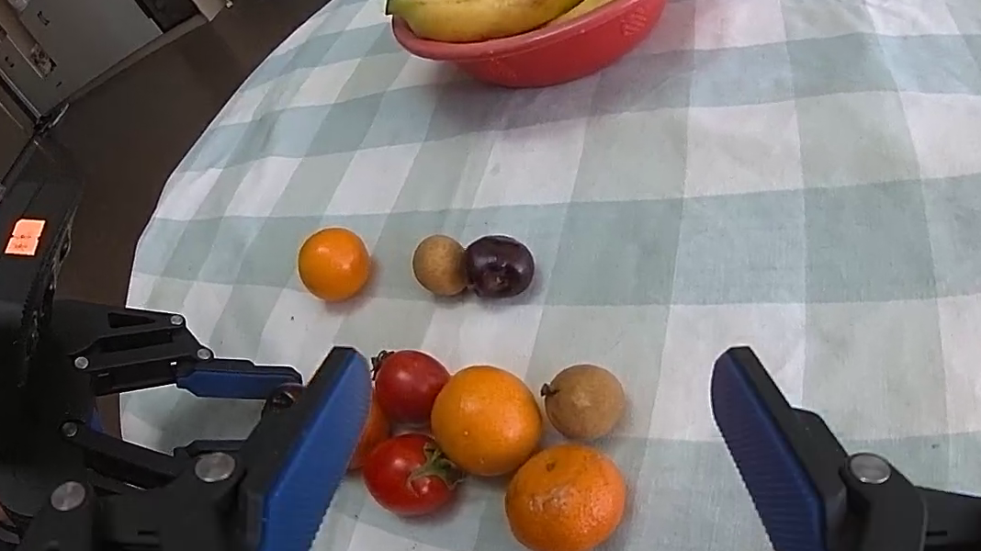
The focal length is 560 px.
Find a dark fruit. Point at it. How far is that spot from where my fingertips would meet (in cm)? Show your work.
Where the fingertips would meet: at (542, 363), depth ~ 12.9 cm
Dark fruit: at (497, 264), depth ~ 23.0 cm
Ahead = object depth - fingertip depth = 23.0 - 12.9 = 10.1 cm
Right of the fingertips ~ -1.8 cm
Down from the fingertips ~ -1.3 cm
Total distance = sqrt(ahead**2 + right**2 + down**2) = sqrt(10.1**2 + (-1.8)**2 + (-1.3)**2) = 10.3 cm
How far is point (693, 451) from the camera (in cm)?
17.3
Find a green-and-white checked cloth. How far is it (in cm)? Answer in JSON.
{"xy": [859, 164], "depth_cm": 21.4}
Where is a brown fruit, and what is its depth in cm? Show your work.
Location: (583, 401)
Opposite edges: (556, 429), (612, 373)
Size in the image = sqrt((612 - 556)**2 + (429 - 373)**2) = 79 px
Real size ~ 2.6 cm
Distance = focal length * real size / size in the image = 560 * 2.6 / 79 = 18.4 cm
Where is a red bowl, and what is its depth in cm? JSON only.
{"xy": [563, 52], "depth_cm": 28.3}
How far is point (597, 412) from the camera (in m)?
0.175
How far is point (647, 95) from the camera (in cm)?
28.8
